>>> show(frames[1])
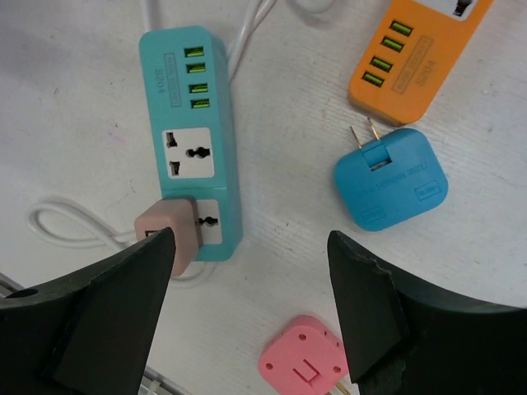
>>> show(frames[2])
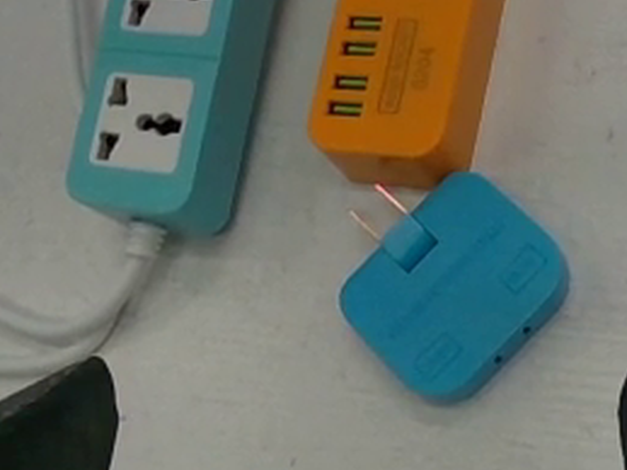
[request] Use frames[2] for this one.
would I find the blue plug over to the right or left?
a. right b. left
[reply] a
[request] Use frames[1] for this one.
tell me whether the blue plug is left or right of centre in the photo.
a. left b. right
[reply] b
